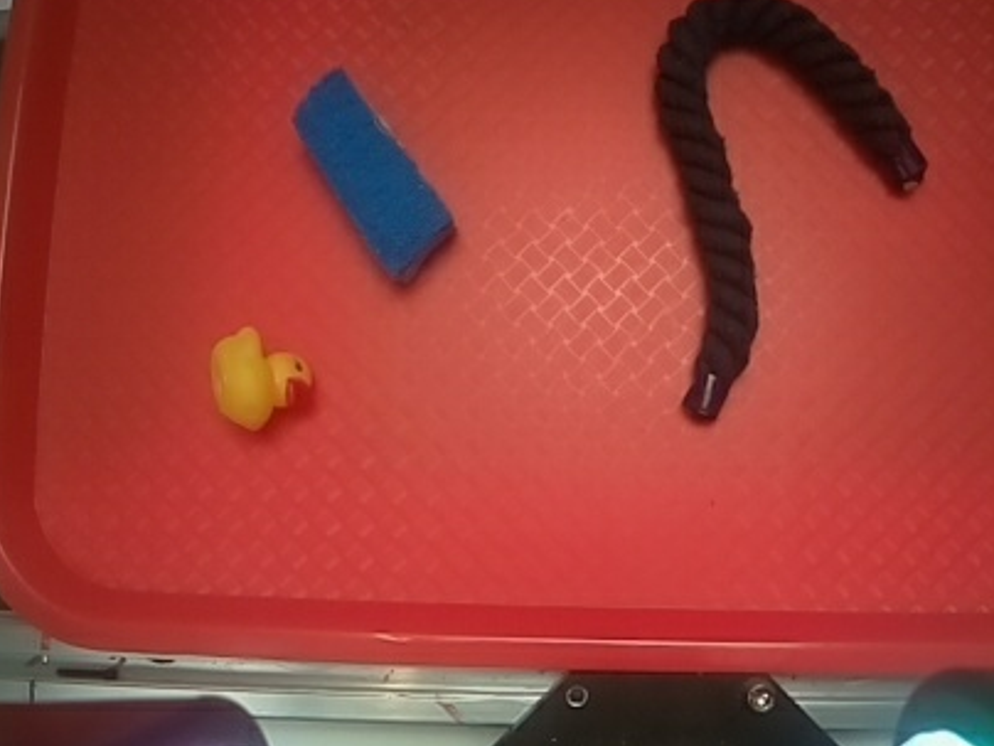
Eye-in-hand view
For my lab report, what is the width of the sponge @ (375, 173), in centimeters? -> approx. 2.7 cm
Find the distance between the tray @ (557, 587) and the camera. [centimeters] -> approx. 28.2 cm
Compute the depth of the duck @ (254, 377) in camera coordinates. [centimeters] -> approx. 26.2 cm
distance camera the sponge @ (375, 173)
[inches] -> approx. 10.6 in
